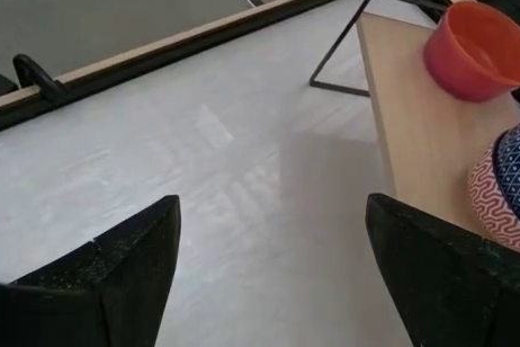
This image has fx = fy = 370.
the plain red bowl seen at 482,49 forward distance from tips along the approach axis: 35.1 centimeters
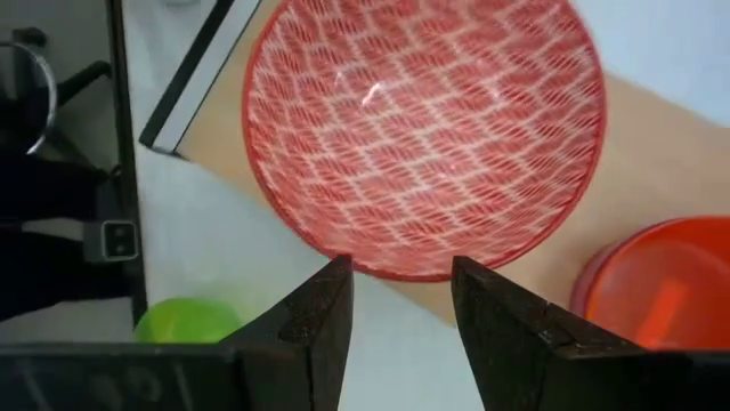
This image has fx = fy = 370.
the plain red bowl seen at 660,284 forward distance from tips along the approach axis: 9.3 centimeters
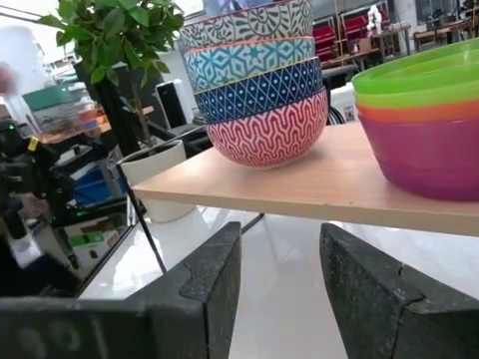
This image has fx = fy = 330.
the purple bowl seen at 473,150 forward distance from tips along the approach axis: 5.7 centimeters
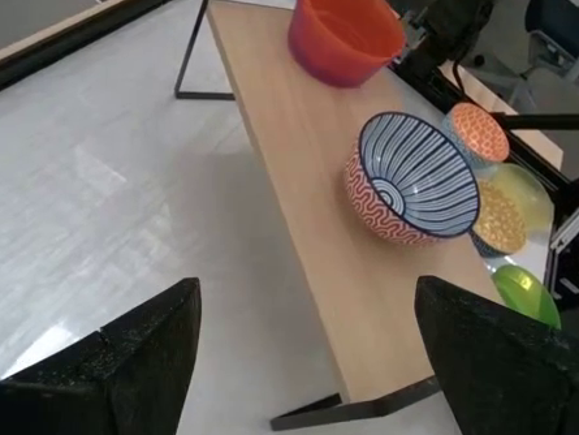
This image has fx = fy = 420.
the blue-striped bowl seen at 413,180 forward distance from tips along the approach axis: 27.8 centimeters
